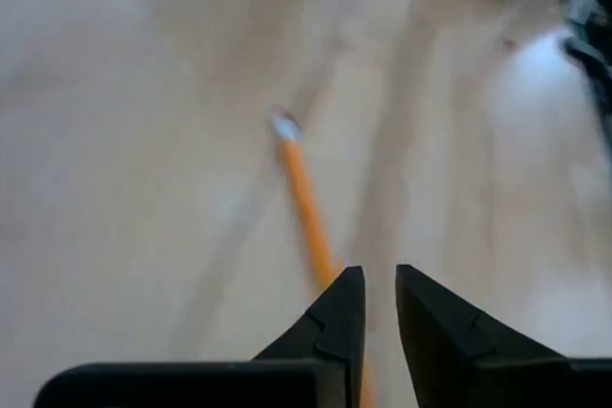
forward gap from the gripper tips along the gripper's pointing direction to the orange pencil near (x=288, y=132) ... 0.09 m.
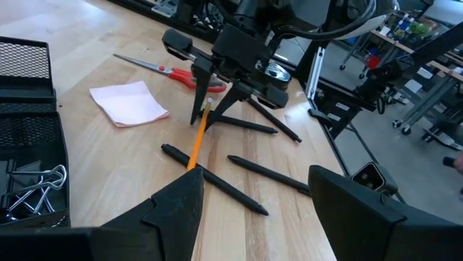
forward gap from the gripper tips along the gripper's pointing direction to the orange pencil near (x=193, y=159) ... 0.15 m.
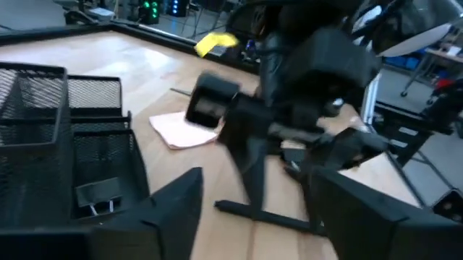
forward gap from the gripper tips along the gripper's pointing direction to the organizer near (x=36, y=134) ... 0.08 m.
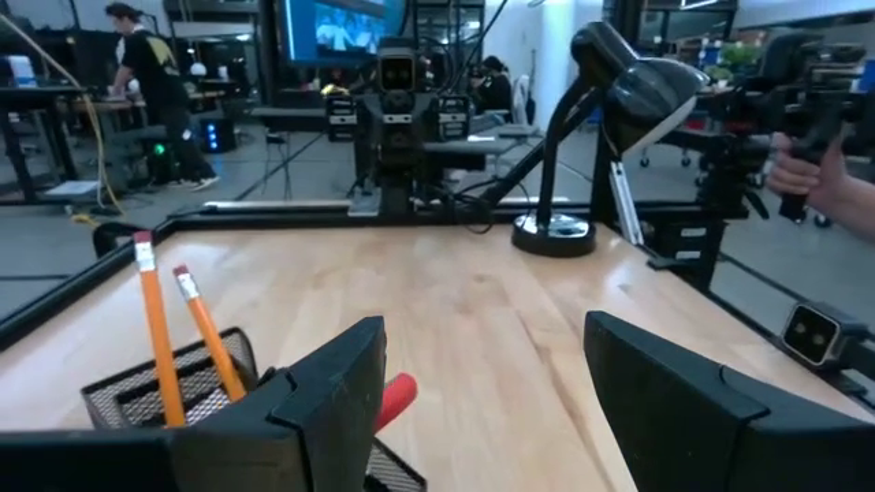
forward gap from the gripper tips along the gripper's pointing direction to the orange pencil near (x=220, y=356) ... 0.09 m.
